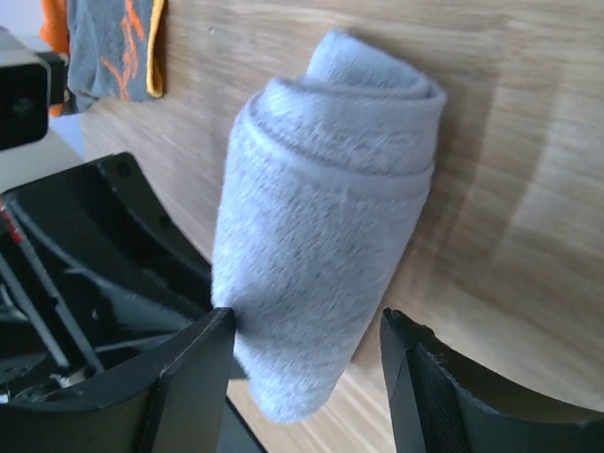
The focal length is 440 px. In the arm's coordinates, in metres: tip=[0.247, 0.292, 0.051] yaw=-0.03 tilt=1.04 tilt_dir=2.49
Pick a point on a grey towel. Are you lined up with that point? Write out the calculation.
Grey towel: pixel (330, 151)
Where the gripper would land if lowered straight down: (305, 321)
Offset right in the picture ≈ 0.015 m
Offset up in the picture ≈ 0.057 m
Picture right, in the arm's axes = (cos(yaw), sin(yaw)) = (cos(-0.03), sin(-0.03)) = (1.000, -0.030)
Picture up, in the arm's axes = (-sin(yaw), cos(yaw)) = (0.030, 1.000)
Move = offset right * picture right + offset up * picture up = 0.015 * (1.000, -0.030) + 0.057 * (0.030, 1.000) = (0.017, 0.057) m
Goal = tip + move = (0.247, 0.292) + (0.017, 0.057) = (0.264, 0.349) m
Distance to move = sqrt(0.017^2 + 0.057^2) = 0.059 m
Lined up (within 0.02 m)? 0.059 >= 0.02, so no
